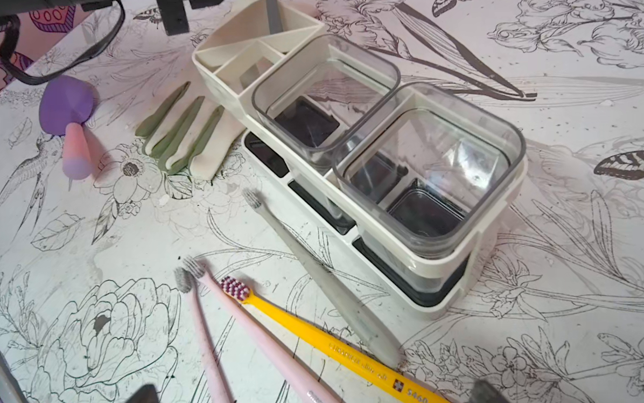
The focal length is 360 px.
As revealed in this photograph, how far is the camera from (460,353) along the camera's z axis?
0.24m

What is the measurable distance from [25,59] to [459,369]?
2.517ft

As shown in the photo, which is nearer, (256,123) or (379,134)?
(379,134)

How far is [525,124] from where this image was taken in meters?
0.31

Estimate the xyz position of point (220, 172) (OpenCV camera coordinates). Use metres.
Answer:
(-0.101, -0.027, 0.356)

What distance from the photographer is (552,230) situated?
0.870ft

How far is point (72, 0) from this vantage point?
0.629 feet

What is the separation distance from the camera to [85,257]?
341mm

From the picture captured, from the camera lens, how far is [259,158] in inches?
13.10

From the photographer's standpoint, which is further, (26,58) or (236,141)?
(26,58)

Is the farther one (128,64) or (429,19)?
(128,64)

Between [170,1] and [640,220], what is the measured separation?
1.075 feet

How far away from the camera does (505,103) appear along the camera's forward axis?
327 mm

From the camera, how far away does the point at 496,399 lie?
86 millimetres

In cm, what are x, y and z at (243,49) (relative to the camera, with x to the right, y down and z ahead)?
(-5.6, -10.1, 25.6)

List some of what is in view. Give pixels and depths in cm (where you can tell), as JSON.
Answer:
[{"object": "glossy yellow toothbrush", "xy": [342, 351], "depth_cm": 24.6}, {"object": "slim matte grey toothbrush", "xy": [272, 2]}]

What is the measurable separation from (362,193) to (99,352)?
9.85 inches

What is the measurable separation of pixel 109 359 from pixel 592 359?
0.34m
